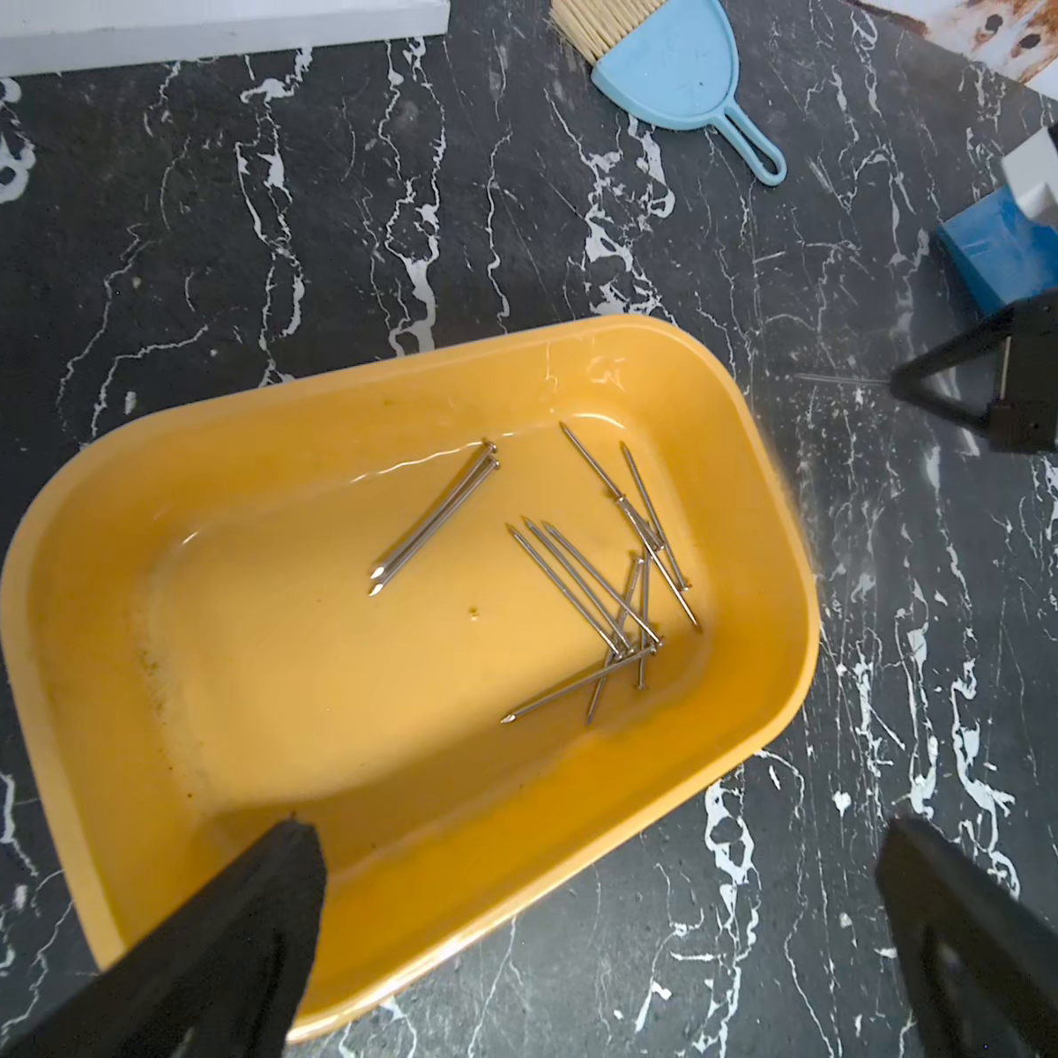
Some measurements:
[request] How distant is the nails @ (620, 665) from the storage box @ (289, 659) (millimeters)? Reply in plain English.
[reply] The segment joining the storage box @ (289, 659) and the nails @ (620, 665) has a length of 131 mm.
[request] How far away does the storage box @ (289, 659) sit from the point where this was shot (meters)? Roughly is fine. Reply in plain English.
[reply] The estimated depth of the storage box @ (289, 659) from the camera is 0.22 m.
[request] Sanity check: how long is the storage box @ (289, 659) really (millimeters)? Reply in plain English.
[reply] A ruler laid along the storage box @ (289, 659) would read about 244 mm.
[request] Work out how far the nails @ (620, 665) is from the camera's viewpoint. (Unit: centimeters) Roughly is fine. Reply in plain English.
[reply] The nails @ (620, 665) appears at a camera distance of 26 cm.
